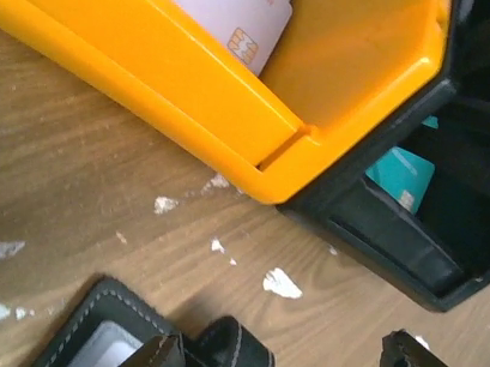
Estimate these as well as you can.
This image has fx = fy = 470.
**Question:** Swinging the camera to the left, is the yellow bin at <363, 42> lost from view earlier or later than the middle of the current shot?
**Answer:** earlier

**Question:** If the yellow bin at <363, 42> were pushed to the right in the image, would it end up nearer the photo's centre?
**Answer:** no

